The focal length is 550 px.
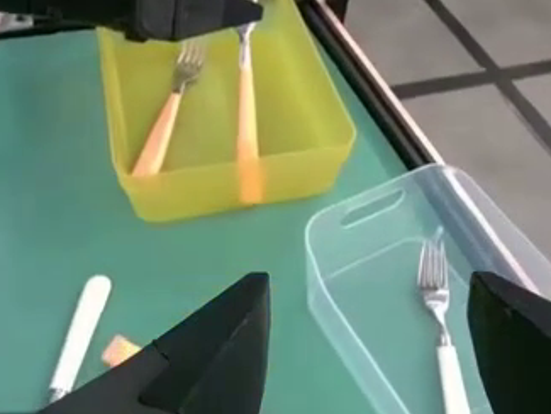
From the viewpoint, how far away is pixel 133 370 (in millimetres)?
67

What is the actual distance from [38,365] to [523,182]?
1570 mm

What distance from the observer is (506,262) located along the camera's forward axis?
1.294ft

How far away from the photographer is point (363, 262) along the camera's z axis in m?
0.436

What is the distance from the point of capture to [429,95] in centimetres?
185.6

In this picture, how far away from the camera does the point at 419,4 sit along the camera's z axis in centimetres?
220.8

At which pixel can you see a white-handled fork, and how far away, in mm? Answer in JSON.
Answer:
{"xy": [445, 363], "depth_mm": 378}

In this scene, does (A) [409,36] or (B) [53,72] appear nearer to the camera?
(B) [53,72]

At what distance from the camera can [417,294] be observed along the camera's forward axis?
0.420m

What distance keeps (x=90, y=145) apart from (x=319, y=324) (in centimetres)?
25.5

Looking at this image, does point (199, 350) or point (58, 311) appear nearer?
point (199, 350)

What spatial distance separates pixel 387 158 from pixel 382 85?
0.299ft

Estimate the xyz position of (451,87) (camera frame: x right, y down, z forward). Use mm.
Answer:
(625, -423, 1889)

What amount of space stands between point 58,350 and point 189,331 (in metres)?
0.341

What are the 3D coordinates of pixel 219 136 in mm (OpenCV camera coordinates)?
(-49, -65, 514)

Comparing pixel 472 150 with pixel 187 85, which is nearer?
pixel 187 85

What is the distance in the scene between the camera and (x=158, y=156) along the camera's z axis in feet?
1.564

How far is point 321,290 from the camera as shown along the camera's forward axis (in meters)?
0.373
